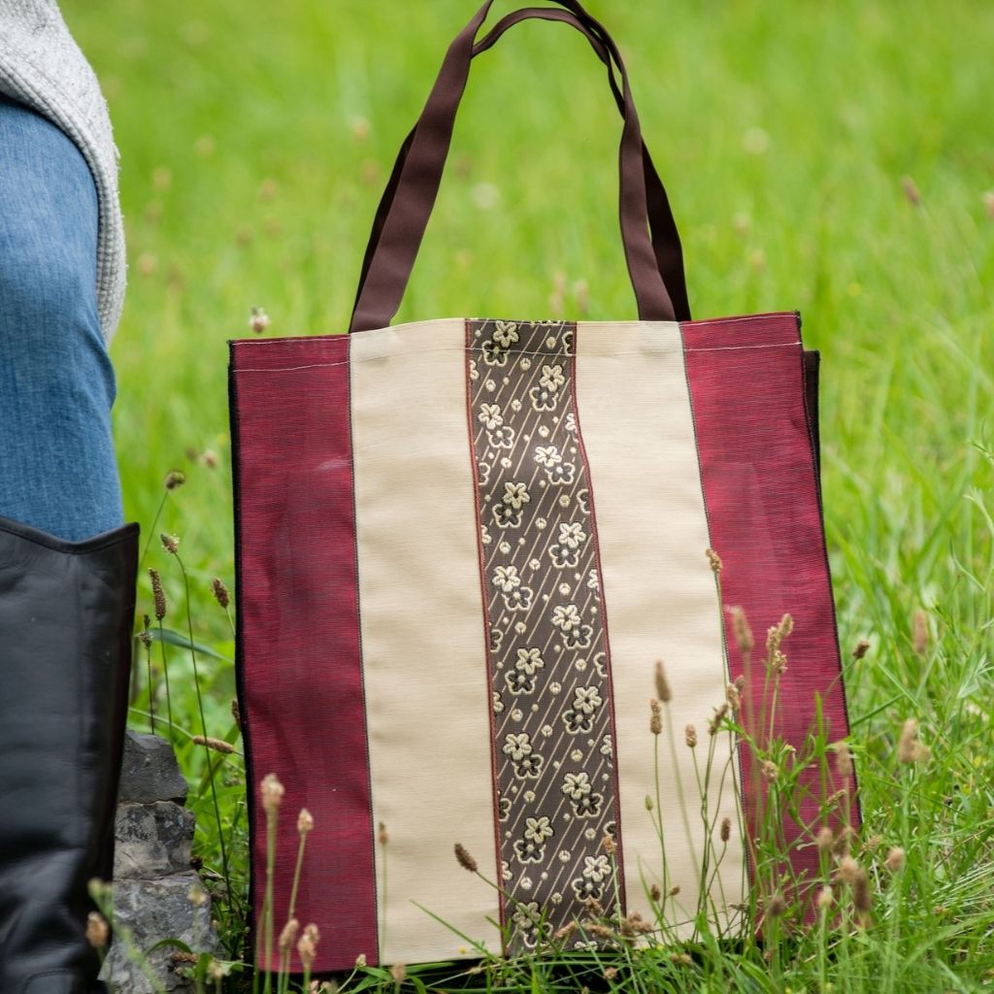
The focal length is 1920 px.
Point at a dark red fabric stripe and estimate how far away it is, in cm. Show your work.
Location: (305, 634)
Edge pixels: (281, 341), (325, 967)
Span in pixels = sqrt((325 - 281)^2 + (967 - 341)^2) = 628 px
True span ≈ 41.2 cm
Depth = focal length * true span / span in pixels = 1920 * 41.2 / 628 = 126.0 cm
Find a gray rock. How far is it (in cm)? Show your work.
Location: (152, 840)
Edge pixels: (115, 865), (192, 813)
Span in pixels = sqrt((192 - 115)^2 + (865 - 813)^2) = 93 px
True span ≈ 6.3 cm
Depth = focal length * true span / span in pixels = 1920 * 6.3 / 93 = 130.1 cm
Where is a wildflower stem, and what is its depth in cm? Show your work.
Location: (205, 732)
Edge pixels: (178, 552), (229, 899)
Span in pixels = sqrt((229 - 178)^2 + (899 - 552)^2) = 351 px
True span ≈ 24.9 cm
Depth = focal length * true span / span in pixels = 1920 * 24.9 / 351 = 136.2 cm
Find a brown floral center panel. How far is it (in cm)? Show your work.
Location: (542, 628)
Edge pixels: (522, 325), (562, 921)
Span in pixels = sqrt((562 - 522)^2 + (921 - 325)^2) = 597 px
True span ≈ 39.4 cm
Depth = focal length * true span / span in pixels = 1920 * 39.4 / 597 = 126.7 cm
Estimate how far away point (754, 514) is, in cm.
130.8
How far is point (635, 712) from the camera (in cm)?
126.6
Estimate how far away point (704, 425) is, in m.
1.316
